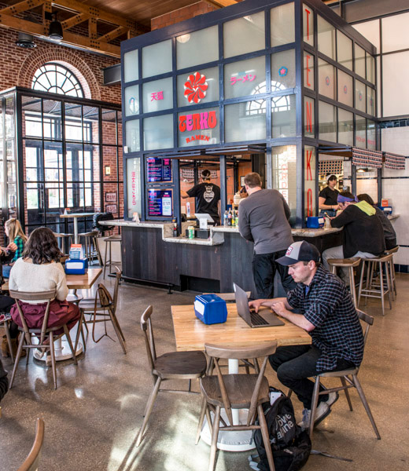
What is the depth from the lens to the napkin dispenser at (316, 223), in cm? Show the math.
Opposite edges: (306, 222), (324, 222)
True size parallel to the image plane ≈ 24.8 cm
Size in the image = 324 − 306 = 18 px
Focal length ≈ 460 px
Distance from the camera = focal length × true size ÷ size in the image = 460 × 24.8 ÷ 18 = 633.8 cm
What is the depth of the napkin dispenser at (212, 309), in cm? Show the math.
Opposite edges: (194, 309), (227, 309)
True size parallel to the image plane ≈ 21.9 cm
Size in the image = 227 − 194 = 33 px
Distance from the camera = focal length × true size ÷ size in the image = 460 × 21.9 ÷ 33 = 305.3 cm
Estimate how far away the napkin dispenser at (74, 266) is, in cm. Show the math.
Opposite edges: (64, 266), (87, 266)
True size parallel to the image plane ≈ 24.8 cm
Size in the image = 87 − 64 = 23 px
Distance from the camera = focal length × true size ÷ size in the image = 460 × 24.8 ÷ 23 = 496.0 cm
